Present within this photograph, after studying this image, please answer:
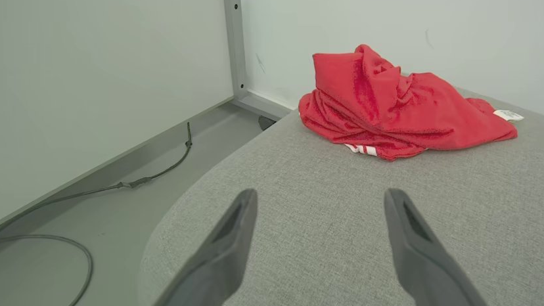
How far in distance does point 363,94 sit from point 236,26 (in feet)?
2.024

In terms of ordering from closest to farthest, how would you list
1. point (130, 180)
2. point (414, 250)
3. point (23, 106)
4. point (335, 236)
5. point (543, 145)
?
point (414, 250) < point (335, 236) < point (543, 145) < point (23, 106) < point (130, 180)

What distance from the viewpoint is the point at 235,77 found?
939 millimetres

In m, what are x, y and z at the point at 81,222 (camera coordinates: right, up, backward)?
(-0.406, -0.152, -0.738)

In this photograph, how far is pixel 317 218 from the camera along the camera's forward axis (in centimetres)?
28.0

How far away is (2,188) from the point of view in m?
0.610

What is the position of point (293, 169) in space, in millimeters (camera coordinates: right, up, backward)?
(22, -17, -333)

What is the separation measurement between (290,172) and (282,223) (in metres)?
0.065

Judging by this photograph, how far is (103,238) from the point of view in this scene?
0.700 meters

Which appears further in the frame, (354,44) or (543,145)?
(354,44)

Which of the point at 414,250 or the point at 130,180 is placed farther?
the point at 130,180

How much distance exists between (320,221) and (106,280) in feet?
1.686

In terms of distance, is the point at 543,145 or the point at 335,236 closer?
the point at 335,236

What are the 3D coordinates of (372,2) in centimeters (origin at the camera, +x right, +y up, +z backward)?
(20.8, 31.5, -65.9)

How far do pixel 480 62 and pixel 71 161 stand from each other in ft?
2.710

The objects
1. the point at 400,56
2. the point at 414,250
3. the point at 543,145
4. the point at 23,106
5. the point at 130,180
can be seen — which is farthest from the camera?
the point at 130,180

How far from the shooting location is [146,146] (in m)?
0.882

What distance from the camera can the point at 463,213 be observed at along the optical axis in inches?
10.29

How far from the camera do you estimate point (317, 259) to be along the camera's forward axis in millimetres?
252

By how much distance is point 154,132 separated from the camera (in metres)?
0.812

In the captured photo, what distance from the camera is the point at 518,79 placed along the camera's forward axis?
0.546 metres

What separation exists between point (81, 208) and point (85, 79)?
30.2cm

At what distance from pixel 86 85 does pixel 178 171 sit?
0.296 m
